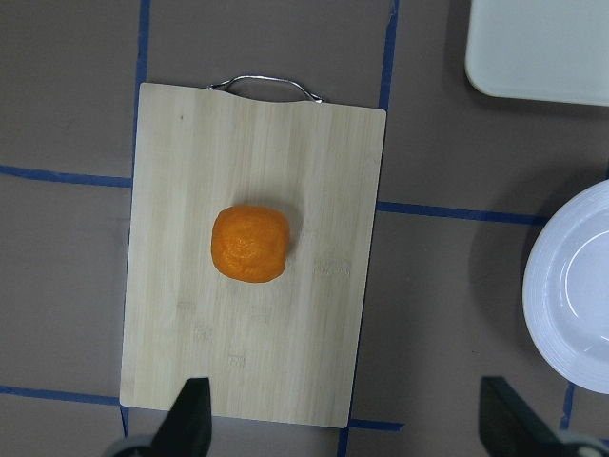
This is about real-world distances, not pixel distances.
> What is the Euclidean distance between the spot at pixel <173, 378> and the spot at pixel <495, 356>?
345 mm
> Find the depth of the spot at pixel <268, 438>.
483 mm
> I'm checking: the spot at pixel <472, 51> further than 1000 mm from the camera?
no
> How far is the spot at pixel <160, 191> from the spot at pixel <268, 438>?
290 mm
